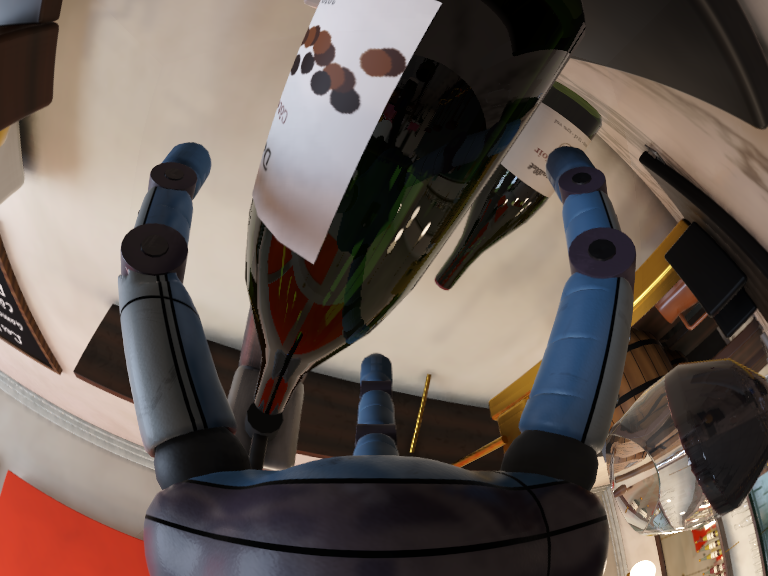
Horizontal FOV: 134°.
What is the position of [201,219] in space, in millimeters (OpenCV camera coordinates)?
(-321, -120, 508)

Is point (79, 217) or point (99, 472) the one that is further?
point (99, 472)

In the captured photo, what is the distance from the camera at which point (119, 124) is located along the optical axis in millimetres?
370

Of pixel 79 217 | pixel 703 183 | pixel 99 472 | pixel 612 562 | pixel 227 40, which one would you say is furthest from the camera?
pixel 612 562

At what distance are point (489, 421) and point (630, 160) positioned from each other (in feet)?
2.780

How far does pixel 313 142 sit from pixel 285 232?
3.1cm

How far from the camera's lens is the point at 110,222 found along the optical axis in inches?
19.43

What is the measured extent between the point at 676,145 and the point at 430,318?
1.878 feet

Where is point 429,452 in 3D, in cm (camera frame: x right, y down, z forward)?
(12.0, 43.4, 78.9)

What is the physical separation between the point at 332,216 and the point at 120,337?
2.686 ft

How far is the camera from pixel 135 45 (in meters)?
0.290

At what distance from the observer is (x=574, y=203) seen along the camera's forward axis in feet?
0.270

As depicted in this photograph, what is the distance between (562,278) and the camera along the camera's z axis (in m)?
0.612

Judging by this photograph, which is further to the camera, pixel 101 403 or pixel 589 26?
pixel 101 403

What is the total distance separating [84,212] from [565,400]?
79.8 centimetres

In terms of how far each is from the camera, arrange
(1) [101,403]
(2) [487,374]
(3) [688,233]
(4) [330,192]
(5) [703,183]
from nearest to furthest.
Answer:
(4) [330,192], (5) [703,183], (3) [688,233], (2) [487,374], (1) [101,403]

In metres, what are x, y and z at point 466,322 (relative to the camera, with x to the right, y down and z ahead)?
(0.179, 0.075, 0.696)

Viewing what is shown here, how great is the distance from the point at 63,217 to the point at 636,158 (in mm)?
1049

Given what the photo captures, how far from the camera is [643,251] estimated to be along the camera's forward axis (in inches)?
22.06

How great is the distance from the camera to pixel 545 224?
52.6cm

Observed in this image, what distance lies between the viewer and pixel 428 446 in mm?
801

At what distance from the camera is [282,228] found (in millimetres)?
100

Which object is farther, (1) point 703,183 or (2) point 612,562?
(2) point 612,562
